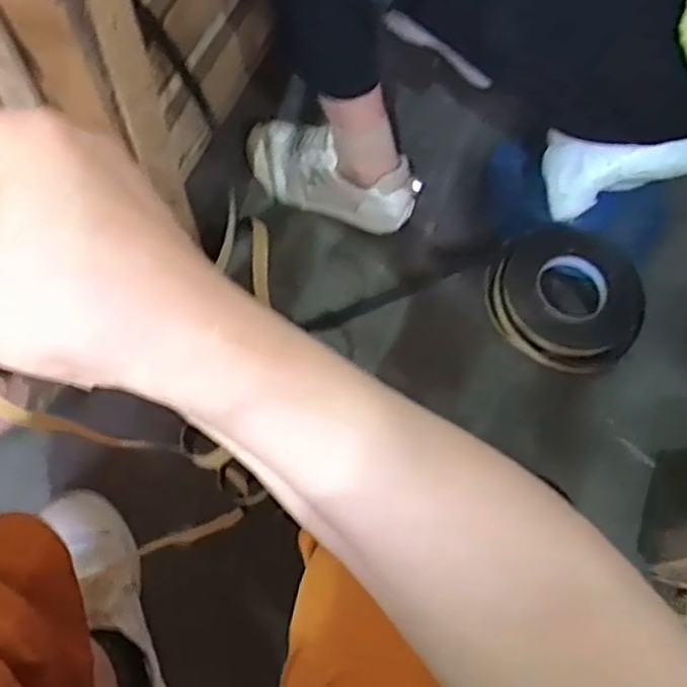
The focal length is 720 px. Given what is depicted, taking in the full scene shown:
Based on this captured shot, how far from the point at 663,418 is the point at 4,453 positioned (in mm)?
713

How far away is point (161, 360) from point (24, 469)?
2.035ft

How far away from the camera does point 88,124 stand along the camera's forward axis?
520mm

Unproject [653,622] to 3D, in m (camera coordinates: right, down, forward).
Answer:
(0.100, 0.090, 0.231)

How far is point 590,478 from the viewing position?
29.98 inches

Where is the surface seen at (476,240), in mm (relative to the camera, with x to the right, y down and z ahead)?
(160, -123, 860)

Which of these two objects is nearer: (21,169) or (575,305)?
(21,169)

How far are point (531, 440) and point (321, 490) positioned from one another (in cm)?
61.2

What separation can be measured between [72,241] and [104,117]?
1.237 feet

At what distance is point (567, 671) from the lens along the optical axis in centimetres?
22.2

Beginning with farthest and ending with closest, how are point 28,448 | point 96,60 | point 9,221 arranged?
point 28,448 → point 96,60 → point 9,221

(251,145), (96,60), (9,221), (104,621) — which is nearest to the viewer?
(9,221)

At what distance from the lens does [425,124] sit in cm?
95.1

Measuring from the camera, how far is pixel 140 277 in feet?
0.597

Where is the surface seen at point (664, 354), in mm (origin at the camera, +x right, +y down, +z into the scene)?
(376, 12, 841)

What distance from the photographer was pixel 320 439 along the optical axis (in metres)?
0.197

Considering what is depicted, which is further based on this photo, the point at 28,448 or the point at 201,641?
the point at 28,448

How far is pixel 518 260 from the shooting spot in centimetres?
82.6

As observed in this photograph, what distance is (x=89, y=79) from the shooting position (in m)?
0.493

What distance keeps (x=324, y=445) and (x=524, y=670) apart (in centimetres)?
10.0

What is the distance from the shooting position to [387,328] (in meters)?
0.823

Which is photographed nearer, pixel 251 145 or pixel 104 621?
pixel 104 621

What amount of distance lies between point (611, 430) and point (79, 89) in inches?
24.70
